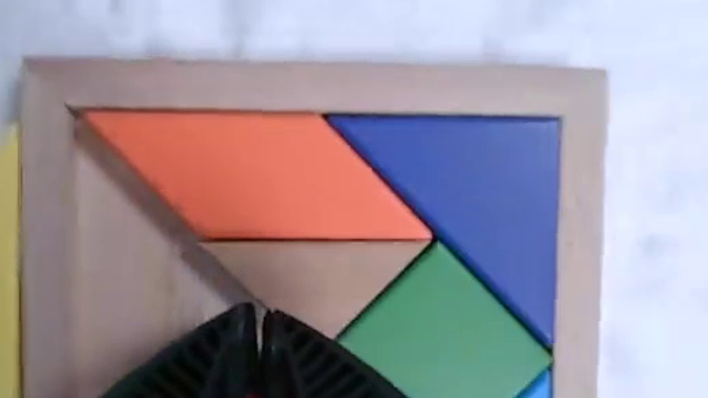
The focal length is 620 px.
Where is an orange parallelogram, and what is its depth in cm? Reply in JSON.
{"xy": [255, 172], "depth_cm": 13.6}
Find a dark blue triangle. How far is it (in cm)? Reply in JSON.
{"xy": [476, 199], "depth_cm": 13.7}
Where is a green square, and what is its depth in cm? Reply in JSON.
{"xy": [443, 338], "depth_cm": 13.8}
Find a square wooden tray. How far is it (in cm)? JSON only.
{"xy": [312, 78], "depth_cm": 13.9}
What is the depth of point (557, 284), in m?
0.139
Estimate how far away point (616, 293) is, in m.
0.144
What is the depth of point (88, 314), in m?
0.143
